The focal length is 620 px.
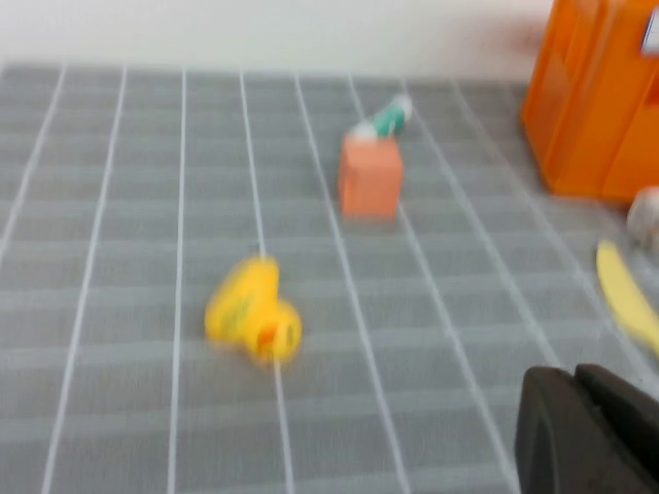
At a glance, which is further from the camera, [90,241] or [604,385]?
[90,241]

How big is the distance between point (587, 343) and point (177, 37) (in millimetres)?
437

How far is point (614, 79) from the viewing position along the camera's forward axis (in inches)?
16.09

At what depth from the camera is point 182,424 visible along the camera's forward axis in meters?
0.290

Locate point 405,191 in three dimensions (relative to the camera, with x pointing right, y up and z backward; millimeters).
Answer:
(58, 47, -460)

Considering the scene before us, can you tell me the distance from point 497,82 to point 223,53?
0.271 metres

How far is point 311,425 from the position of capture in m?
0.294

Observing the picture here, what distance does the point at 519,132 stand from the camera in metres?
0.548

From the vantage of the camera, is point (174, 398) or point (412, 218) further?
point (412, 218)

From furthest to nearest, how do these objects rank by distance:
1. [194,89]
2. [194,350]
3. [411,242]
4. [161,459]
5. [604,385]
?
[194,89], [411,242], [194,350], [161,459], [604,385]

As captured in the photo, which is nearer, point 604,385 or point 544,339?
point 604,385

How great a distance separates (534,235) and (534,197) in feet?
0.165

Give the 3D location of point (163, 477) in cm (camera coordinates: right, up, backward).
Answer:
(-7.0, -9.5, -26.9)

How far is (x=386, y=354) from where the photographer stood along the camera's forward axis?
332 mm

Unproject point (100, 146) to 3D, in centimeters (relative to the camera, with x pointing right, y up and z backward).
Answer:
(-17.1, 8.2, -47.3)

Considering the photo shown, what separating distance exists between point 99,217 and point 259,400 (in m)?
0.181

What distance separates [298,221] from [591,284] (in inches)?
7.52

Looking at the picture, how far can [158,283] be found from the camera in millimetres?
362

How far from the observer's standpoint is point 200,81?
574 millimetres

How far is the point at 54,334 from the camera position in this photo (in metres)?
0.326

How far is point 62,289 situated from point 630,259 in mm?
354

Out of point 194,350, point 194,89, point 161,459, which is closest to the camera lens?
point 161,459

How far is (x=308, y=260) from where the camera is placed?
388 millimetres
